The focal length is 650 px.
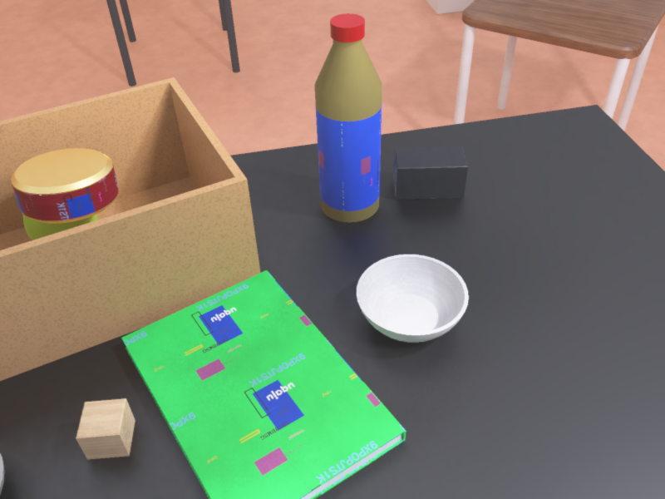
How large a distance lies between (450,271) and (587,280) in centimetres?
13.6

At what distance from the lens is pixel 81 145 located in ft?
2.13

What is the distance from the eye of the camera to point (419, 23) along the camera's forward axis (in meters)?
2.68

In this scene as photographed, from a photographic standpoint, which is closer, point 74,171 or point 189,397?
point 189,397

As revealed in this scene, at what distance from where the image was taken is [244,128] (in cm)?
211.7

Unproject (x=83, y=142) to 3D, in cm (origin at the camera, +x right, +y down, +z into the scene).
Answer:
(-24.9, -10.7, 64.7)

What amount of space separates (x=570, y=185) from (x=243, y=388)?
42.4cm

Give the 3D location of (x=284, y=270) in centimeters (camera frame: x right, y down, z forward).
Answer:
(-4.6, 2.0, 61.8)

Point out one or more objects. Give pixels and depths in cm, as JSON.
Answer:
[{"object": "bottle", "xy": [348, 125], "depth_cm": 58.9}, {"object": "bowl", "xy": [411, 297], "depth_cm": 58.2}, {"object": "book", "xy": [260, 396], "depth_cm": 49.6}, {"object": "cube", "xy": [105, 429], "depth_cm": 46.0}]

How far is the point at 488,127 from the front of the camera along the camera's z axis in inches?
31.22

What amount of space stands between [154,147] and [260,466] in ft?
1.23

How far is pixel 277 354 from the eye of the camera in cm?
52.6

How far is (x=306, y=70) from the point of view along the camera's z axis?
2.40m

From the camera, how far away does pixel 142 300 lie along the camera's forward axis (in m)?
0.55

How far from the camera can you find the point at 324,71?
1.897ft

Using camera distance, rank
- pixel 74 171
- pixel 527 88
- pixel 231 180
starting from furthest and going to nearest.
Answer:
pixel 527 88
pixel 74 171
pixel 231 180

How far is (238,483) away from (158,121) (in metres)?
0.39

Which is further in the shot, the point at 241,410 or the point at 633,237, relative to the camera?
the point at 633,237
